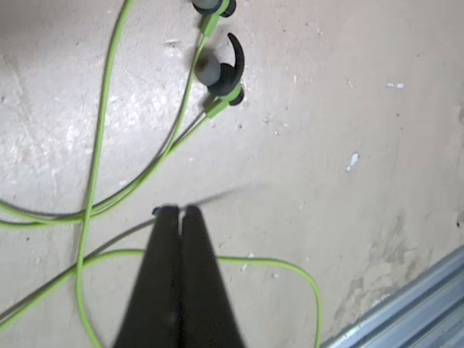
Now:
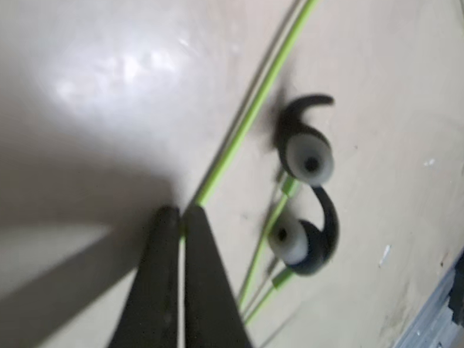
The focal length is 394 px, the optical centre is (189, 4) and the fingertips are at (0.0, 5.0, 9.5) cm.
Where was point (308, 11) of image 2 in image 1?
out of view
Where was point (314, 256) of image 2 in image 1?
[224, 79]
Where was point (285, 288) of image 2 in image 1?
[216, 118]
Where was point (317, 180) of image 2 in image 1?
[207, 4]
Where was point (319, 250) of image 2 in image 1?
[227, 75]
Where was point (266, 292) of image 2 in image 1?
[199, 122]
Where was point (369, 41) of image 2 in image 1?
out of view
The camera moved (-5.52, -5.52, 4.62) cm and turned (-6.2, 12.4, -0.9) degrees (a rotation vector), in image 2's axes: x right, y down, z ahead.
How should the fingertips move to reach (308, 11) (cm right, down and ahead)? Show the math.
In image 1: out of view, so can't triangulate
Depth ~ 9.9 cm
Right of the camera = (x - centre x) * depth / focal length = (308 - 189) * 9.9 / 394 = 3.0 cm
Down from the camera = (y - centre y) * depth / focal length = (11 - 4) * 9.9 / 394 = 0.2 cm
Offset = (right, down, depth) - fingertips = (3.0, 0.2, 9.9) - (0.0, 5.0, 9.5) = (3.0, -4.8, 0.4) cm
Would the fingertips close on that exact spot? no
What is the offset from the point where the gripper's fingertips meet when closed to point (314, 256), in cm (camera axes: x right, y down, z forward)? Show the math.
In image 1: (224, 79)
Lens distortion: small
Without the rotation = (224, 79) rotated by (6.2, -12.4, 0.9) degrees = (138, 35)
Parallax in y = 35 - 256 = -221 px
Pixels from centre = 35 - 4 = 31 px
Depth = (focal length * move down - pixels from centre * move ahead) / parallax = (394 * (-5.52) - 31 * 4.62) / (-221) = (-2174.88 - 143.22) / (-221) = -2318.1 / (-221) = 10.5 cm
Right of the camera ~ 3.4 cm
Down from the camera ~ 6.3 cm
Offset = (right, down, depth) - fingertips = (3.4, 6.3, 10.5) - (0.0, 5.0, 9.5) = (3.4, 1.3, 1.0) cm
Would the fingertips close on that exact spot? maybe
